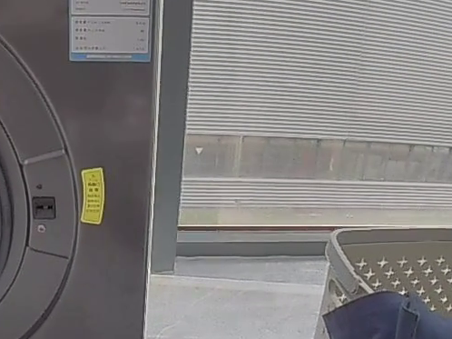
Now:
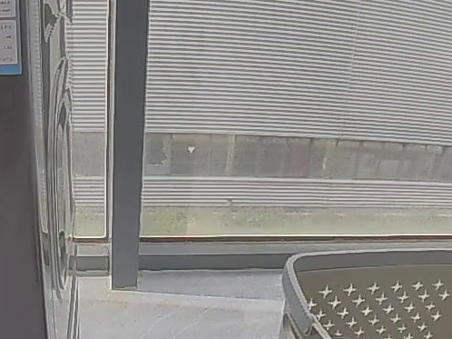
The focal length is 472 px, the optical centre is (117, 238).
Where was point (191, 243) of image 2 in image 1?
[223, 231]
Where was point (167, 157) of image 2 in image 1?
[201, 150]
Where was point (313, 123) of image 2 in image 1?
[336, 119]
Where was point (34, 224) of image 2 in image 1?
[148, 187]
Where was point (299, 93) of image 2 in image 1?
[324, 91]
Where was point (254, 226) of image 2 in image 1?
[280, 216]
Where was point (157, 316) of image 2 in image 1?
[195, 297]
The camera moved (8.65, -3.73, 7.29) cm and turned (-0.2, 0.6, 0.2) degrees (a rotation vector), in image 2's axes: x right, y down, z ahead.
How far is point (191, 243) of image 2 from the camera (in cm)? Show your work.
In image 1: (223, 231)
Lens distortion: small
Without the rotation = (223, 231) rotated by (0.2, -0.6, -0.2) degrees = (218, 229)
Parallax in x = 218 − 191 = 27 px
Pixels from centre = 218 − 117 = 101 px
Depth = (focal length × move right − pixels from centre × move ahead) / parallax = (472 × 8.65 − 101 × 7.29) / 27 = (4082.8 − 736.29) / 27 = 3346.51 / 27 = 123.9 cm
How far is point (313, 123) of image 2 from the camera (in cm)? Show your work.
In image 1: (336, 119)
Lens distortion: too large to triangulate
Depth ≈ 114.9 cm
